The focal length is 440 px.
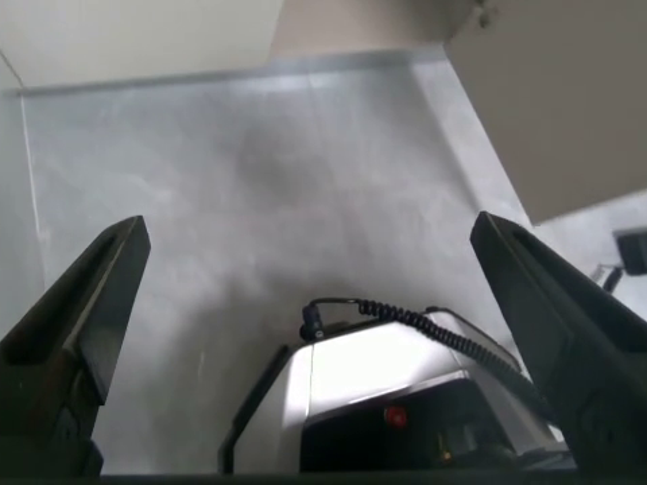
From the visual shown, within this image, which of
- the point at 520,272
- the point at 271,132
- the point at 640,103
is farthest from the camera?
the point at 271,132

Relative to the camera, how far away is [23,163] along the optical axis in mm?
669

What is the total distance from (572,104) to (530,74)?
0.08 metres

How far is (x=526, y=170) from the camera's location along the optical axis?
2.644ft

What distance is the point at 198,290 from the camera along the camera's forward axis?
2.442 ft

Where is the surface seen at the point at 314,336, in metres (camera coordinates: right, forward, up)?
(-0.014, 0.574, -0.122)

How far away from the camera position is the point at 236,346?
29.32 inches

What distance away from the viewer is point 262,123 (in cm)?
85.1

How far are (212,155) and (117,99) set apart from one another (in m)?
0.20

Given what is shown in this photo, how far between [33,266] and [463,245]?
0.79 m

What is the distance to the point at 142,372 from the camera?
68.8 centimetres

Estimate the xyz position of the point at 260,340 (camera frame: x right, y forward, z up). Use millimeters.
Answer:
(-112, 759, -170)

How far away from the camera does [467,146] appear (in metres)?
0.99

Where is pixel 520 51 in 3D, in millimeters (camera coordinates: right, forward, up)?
(311, 733, 304)

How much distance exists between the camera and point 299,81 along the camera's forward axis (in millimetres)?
895

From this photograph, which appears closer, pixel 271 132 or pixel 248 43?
pixel 248 43

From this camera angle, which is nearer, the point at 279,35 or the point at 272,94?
the point at 279,35

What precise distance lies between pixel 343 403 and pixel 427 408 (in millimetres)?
115

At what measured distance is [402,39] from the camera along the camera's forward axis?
80.8cm

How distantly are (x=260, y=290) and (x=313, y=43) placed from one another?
0.43 metres

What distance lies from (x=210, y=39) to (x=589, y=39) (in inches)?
20.87

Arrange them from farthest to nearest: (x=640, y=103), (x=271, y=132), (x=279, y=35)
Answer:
1. (x=271, y=132)
2. (x=279, y=35)
3. (x=640, y=103)

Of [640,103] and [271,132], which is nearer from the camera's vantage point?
[640,103]
